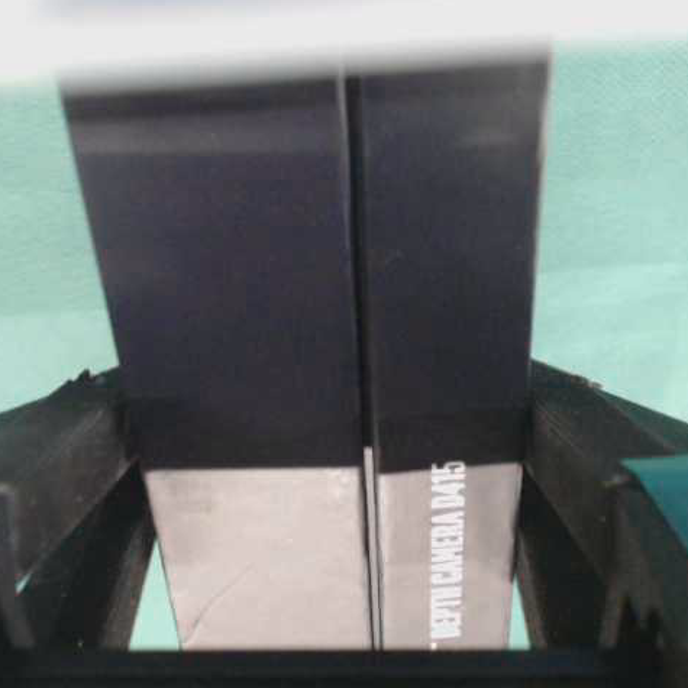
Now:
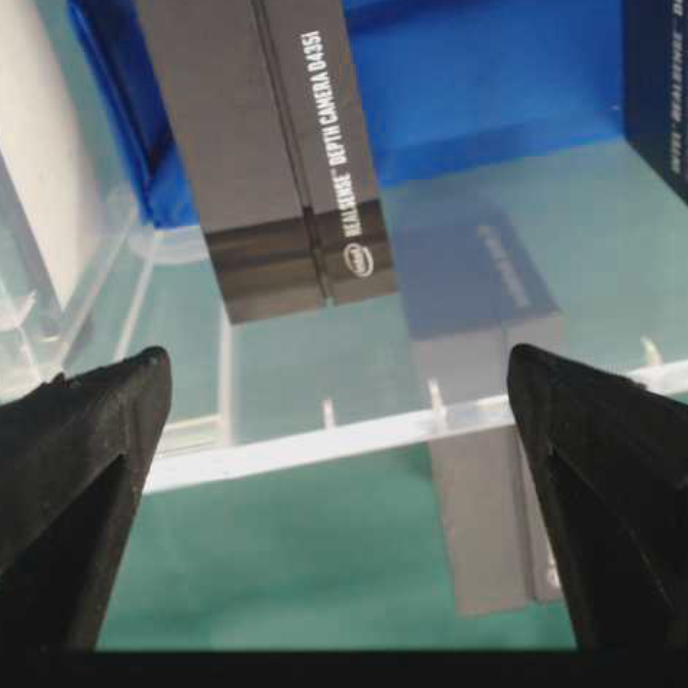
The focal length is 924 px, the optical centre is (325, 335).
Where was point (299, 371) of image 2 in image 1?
out of view
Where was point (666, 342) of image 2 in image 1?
out of view
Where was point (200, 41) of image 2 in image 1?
out of view
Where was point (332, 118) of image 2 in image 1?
out of view
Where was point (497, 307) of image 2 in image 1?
out of view
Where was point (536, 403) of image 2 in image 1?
on the gripper
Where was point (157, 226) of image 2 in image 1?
out of view
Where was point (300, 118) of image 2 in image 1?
out of view
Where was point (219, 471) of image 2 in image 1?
out of view
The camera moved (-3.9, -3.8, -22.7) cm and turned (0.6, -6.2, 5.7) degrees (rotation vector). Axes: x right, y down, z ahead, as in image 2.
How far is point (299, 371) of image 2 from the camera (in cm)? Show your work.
In image 1: out of view, so can't triangulate
Estimated depth ≈ 28.1 cm
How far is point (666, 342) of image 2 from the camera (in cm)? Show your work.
In image 1: out of view, so can't triangulate
Estimated depth ≈ 25.5 cm
